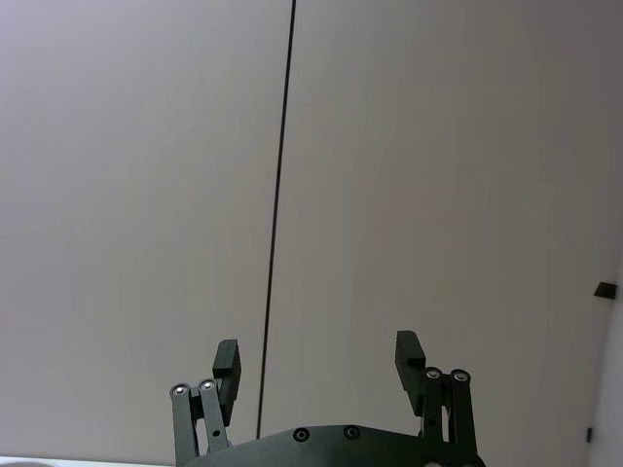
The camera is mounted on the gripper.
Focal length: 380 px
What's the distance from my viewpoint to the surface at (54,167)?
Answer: 43.5 cm, roughly.
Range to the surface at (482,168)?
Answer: Its depth is about 43.8 cm.
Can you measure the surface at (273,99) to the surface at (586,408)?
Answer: 52.8 cm
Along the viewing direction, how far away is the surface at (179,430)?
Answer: Roughly 12.3 cm.
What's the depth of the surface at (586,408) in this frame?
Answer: It's 46.4 cm away.
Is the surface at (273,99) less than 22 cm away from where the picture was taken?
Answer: no
